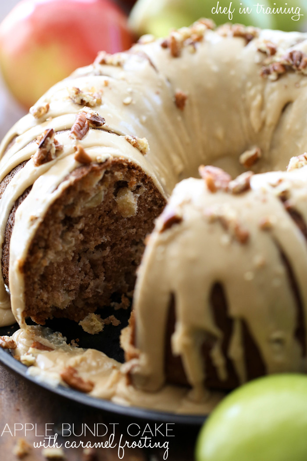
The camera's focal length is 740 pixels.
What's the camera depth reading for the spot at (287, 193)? 291 millimetres
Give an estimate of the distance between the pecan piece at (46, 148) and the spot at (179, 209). 75 millimetres
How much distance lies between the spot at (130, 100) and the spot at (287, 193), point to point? 116 millimetres
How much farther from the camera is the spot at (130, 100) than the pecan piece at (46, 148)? 49 millimetres
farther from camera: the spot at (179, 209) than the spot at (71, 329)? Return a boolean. False
